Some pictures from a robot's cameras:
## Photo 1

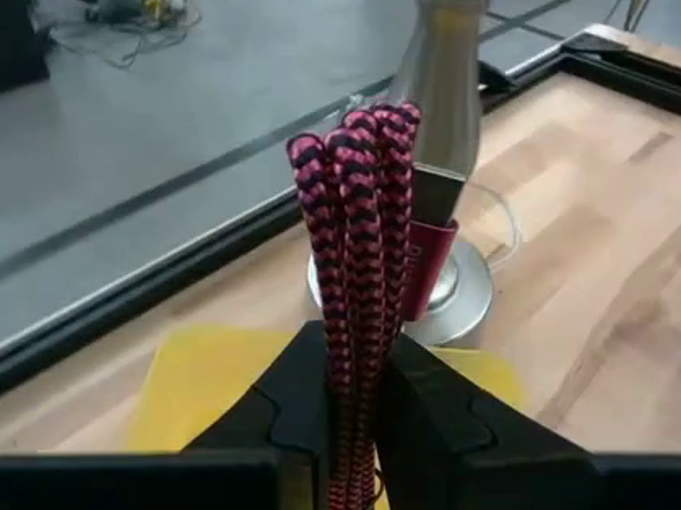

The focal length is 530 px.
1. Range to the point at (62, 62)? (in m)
2.55 m
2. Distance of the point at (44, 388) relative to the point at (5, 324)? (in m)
1.36 m
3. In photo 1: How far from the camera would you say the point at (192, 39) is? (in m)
2.80 m
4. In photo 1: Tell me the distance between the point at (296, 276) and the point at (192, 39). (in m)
2.79 m
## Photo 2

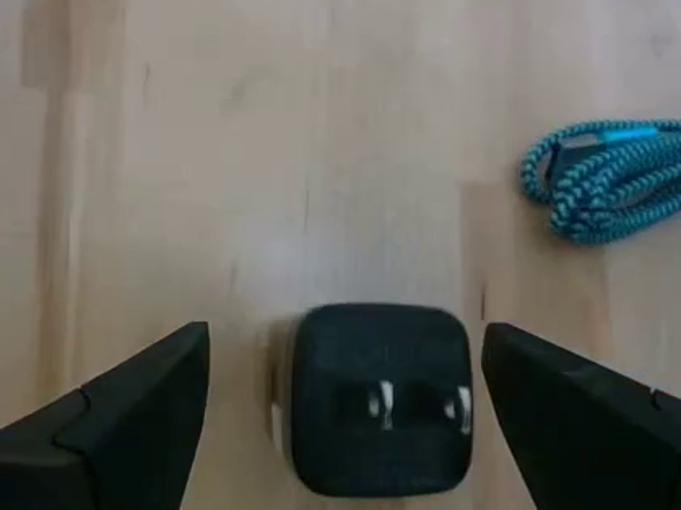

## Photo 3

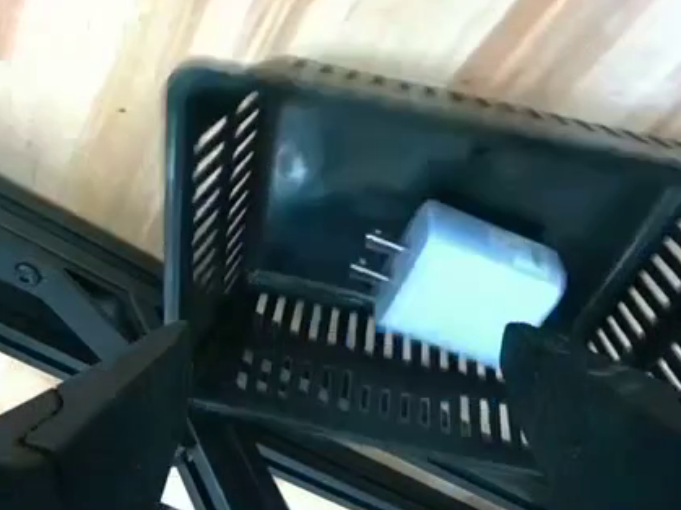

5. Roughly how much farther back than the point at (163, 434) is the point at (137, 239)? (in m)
0.10 m
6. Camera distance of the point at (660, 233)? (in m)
0.16 m
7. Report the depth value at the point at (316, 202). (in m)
0.17 m
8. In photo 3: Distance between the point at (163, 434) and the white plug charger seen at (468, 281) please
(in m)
0.10 m
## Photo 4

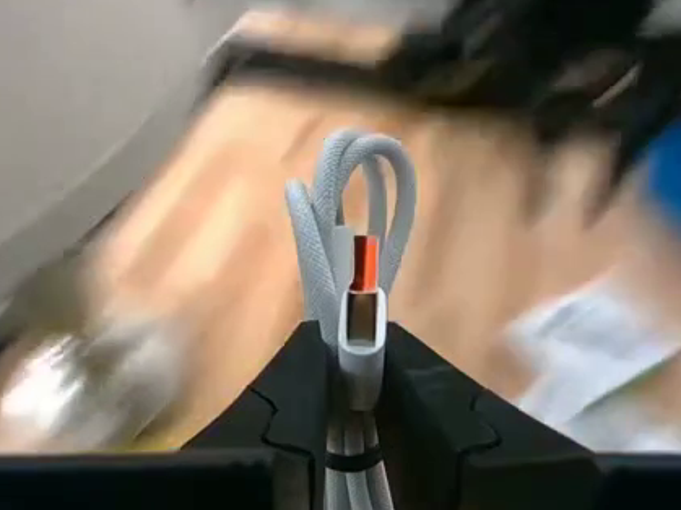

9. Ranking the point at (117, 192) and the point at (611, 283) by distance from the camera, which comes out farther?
The point at (611, 283)
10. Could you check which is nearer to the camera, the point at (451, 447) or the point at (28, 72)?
The point at (451, 447)
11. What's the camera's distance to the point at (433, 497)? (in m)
0.07 m
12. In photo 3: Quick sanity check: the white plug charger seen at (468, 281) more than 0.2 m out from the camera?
No
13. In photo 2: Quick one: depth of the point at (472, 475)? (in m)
0.13 m
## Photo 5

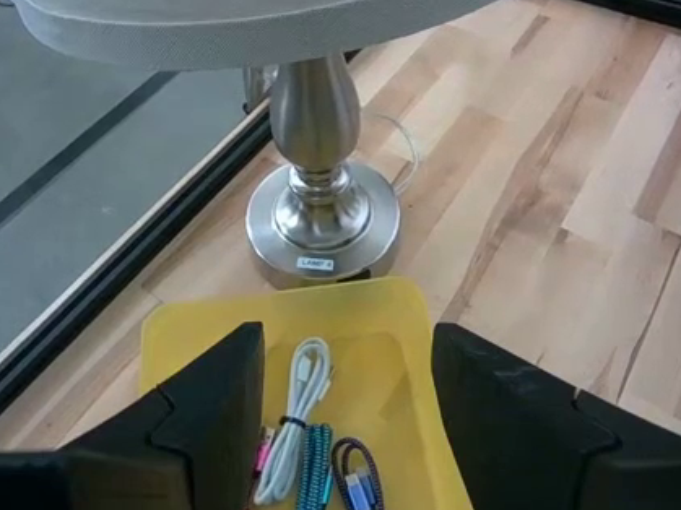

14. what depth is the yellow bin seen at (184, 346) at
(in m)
0.36 m
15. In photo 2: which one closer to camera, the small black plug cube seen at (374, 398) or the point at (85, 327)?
The small black plug cube seen at (374, 398)
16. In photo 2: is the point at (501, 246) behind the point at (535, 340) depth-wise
Yes
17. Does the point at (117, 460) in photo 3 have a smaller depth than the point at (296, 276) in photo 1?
Yes
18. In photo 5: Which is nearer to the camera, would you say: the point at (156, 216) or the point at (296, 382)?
The point at (296, 382)
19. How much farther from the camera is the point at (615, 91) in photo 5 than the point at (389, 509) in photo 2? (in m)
0.42 m
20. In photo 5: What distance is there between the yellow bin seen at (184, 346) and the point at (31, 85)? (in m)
2.08 m
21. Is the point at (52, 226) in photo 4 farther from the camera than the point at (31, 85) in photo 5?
No
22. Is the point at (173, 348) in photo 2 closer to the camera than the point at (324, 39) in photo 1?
Yes
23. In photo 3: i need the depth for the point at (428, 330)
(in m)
0.17 m
